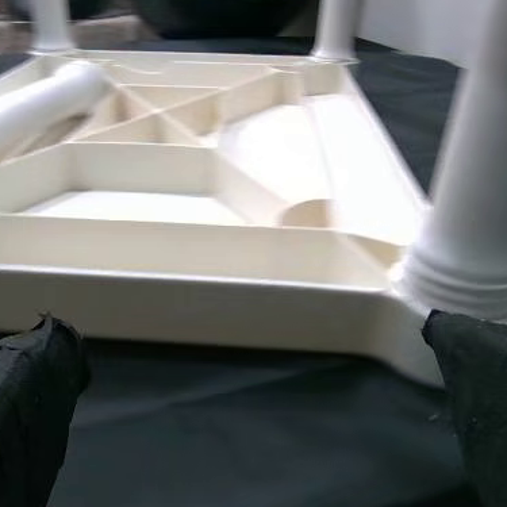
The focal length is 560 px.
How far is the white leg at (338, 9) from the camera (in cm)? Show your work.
True size ≈ 4.1 cm
Endpoints: (319, 7), (358, 12)
Size in the image = √((358 − 319)² + (12 − 7)²) = 39 px
Depth = focal length × true size ÷ size in the image = 560 × 4.1 ÷ 39 = 58.9 cm
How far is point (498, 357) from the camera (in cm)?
8.2
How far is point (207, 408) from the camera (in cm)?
20.3
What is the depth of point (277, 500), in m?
0.172
